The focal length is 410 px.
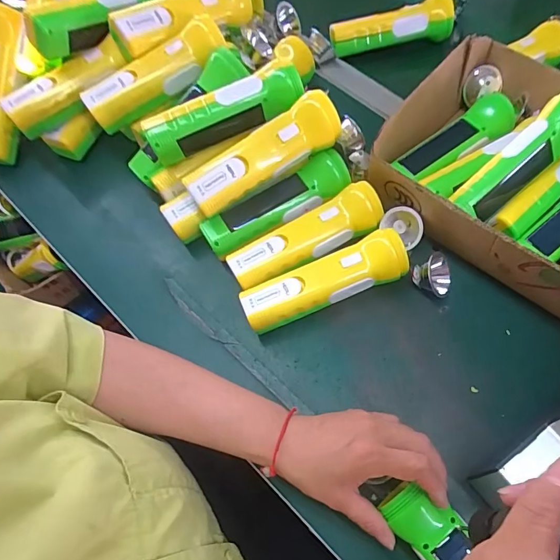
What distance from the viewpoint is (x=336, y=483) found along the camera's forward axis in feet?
0.875

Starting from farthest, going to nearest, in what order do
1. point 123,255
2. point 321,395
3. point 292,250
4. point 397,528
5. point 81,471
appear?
point 123,255 → point 292,250 → point 321,395 → point 397,528 → point 81,471

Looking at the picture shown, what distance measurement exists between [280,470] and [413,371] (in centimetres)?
16.0

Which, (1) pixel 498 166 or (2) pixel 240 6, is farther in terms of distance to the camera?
(2) pixel 240 6

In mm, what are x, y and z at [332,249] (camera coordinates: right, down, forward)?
(57, -28, 418)

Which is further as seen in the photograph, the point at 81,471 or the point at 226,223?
the point at 226,223

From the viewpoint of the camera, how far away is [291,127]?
0.428 meters

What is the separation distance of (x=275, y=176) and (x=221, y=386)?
0.738 ft

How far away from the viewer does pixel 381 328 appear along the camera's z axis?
1.277 feet

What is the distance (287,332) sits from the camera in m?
0.405

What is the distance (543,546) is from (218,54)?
0.515m

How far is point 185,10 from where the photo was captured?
0.536 meters

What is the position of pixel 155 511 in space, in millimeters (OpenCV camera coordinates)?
(-76, 145, 246)

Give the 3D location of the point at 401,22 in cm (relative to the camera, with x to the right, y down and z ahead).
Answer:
(16.6, -32.7, 58.1)

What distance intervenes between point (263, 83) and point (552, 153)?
0.972 ft

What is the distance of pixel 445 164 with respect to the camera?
1.413 ft

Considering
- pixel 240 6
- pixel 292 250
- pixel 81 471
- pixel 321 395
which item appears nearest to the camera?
pixel 81 471

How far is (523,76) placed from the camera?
1.553 feet

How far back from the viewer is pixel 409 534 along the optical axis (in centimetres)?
26.1

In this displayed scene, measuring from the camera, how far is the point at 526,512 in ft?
0.447

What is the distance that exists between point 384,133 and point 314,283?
0.562ft

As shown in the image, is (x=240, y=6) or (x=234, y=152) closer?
(x=234, y=152)

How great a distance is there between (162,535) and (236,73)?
437 mm
